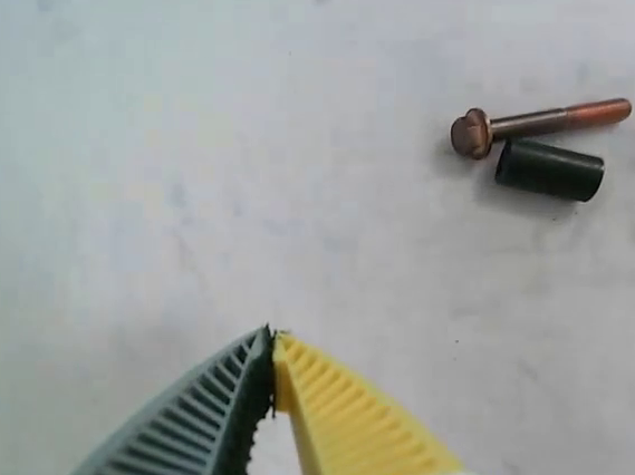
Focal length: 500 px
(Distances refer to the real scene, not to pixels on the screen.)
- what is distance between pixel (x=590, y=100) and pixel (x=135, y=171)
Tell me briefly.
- From pixel (x=590, y=100) to pixel (x=135, y=171) it is 19.7cm.
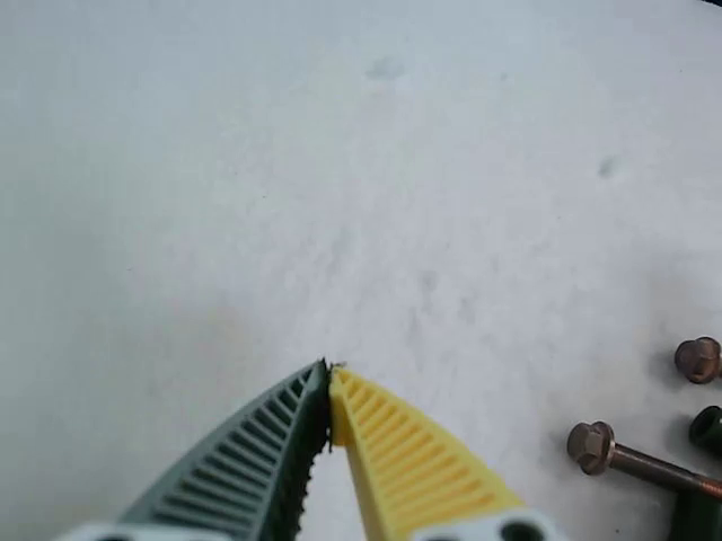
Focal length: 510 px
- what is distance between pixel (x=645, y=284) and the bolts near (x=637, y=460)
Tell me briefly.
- From pixel (x=645, y=284) to the bolts near (x=637, y=460) it is 8.6cm.
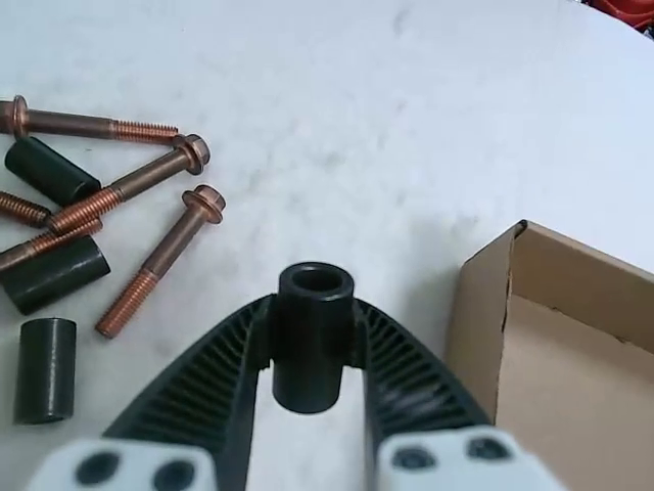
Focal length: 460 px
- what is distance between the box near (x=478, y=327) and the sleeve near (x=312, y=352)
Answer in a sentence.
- From the box near (x=478, y=327) to the sleeve near (x=312, y=352) it is 10.3cm.
